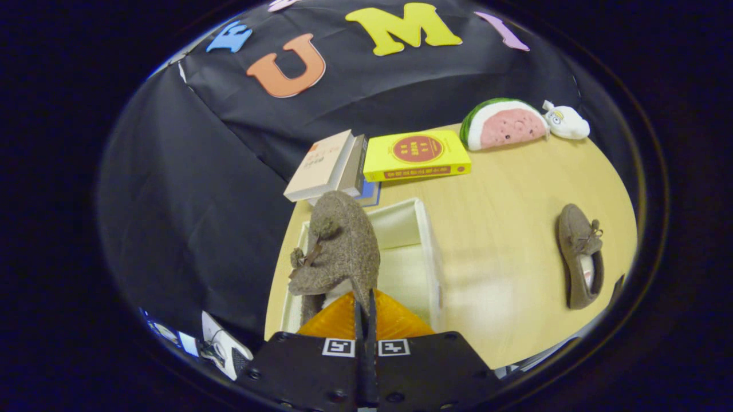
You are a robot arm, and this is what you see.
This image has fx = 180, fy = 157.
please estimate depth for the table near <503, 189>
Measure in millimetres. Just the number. 348
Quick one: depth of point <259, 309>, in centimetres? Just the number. 64.9
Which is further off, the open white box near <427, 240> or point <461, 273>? point <461, 273>
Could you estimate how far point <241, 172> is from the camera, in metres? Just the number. 0.710
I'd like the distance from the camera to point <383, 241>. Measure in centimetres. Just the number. 31.6
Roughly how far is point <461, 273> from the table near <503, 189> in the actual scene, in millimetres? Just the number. 244
